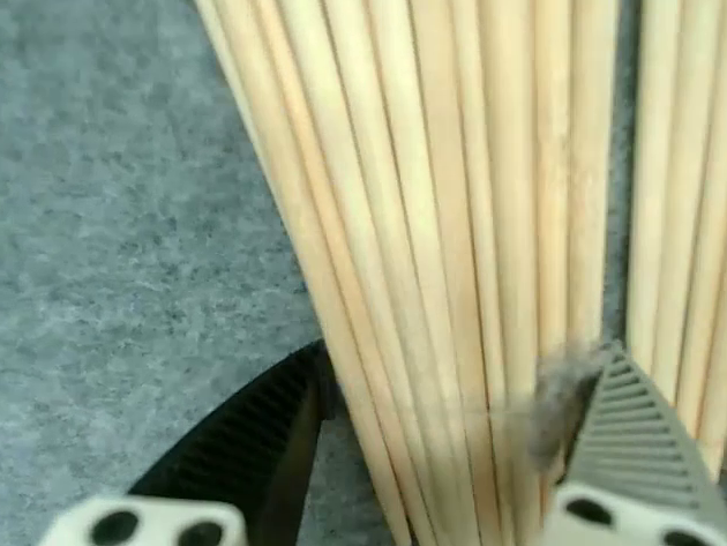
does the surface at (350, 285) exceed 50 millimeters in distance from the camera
Yep.
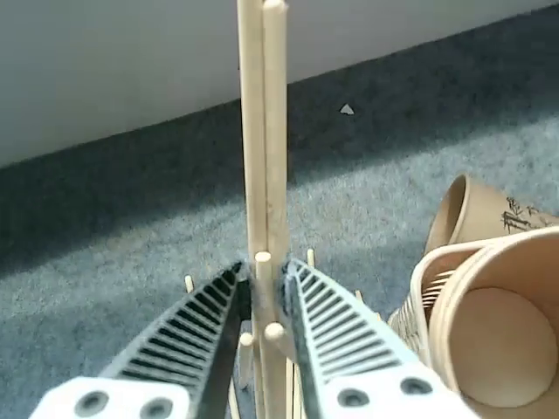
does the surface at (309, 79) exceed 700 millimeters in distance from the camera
Nope.
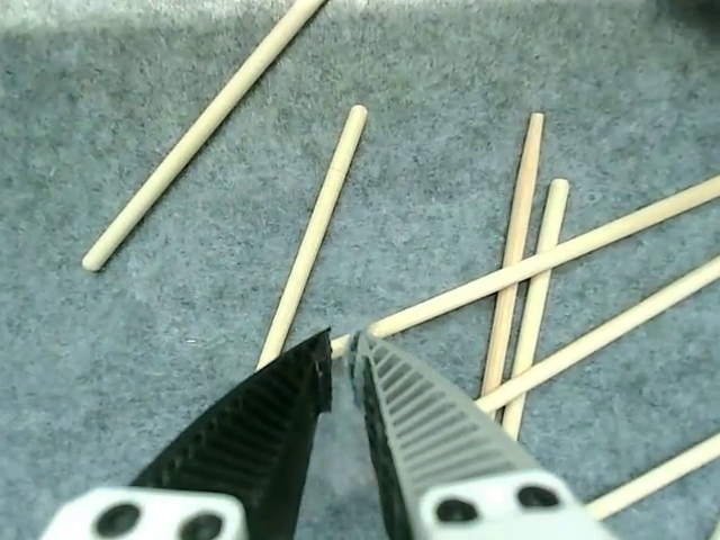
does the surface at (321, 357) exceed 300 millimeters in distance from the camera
Nope.
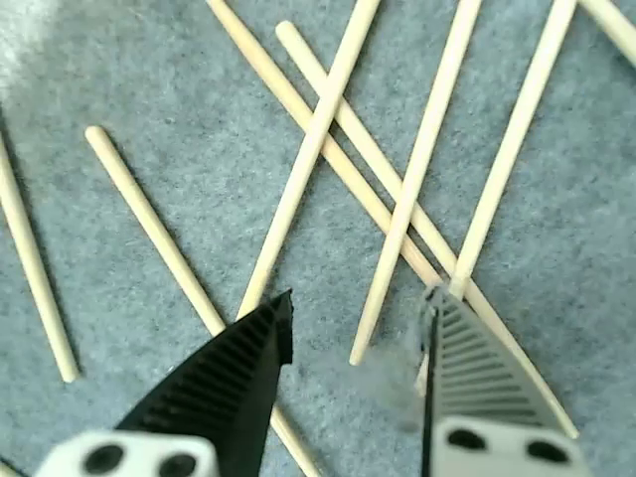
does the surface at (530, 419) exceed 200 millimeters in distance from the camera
Nope.
